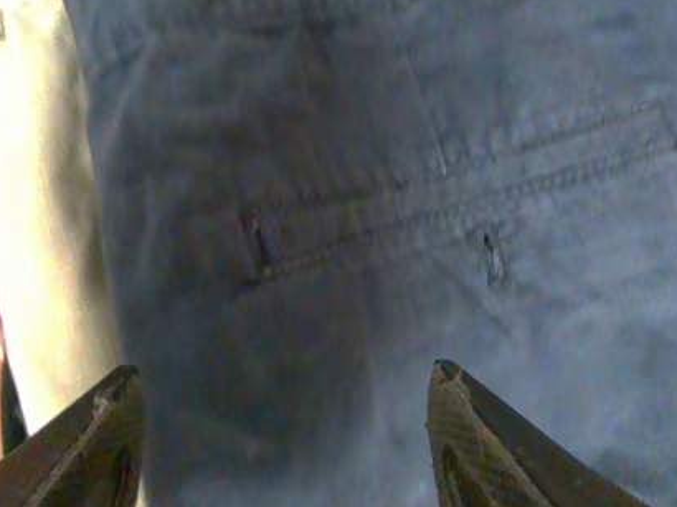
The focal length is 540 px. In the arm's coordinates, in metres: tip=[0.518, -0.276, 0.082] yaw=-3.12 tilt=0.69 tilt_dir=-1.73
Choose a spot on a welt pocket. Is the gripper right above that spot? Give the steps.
Welt pocket: at (370, 223)
Going straight down, the gripper lands at: (256, 388)
Gap right in the picture ≈ 0.031 m
Gap up in the picture ≈ 0.044 m
Picture right, in the arm's axes = (cos(yaw), sin(yaw)) = (cos(-3.12), sin(-3.12)) = (-1.000, -0.022)
Picture up, in the arm's axes = (-sin(yaw), cos(yaw)) = (0.022, -1.000)
Move = gap right × picture right + gap up × picture up = 0.031 × (-1.000, -0.022) + 0.044 × (0.022, -1.000) = (-0.030, -0.045) m
Goal = tip + move = (0.518, -0.276) + (-0.030, -0.045) = (0.488, -0.321) m
Length of the move = √((-0.030)² + (-0.045)²) = 0.054 m
Lined up (within 0.02 m)? 0.054 ≥ 0.02, so no
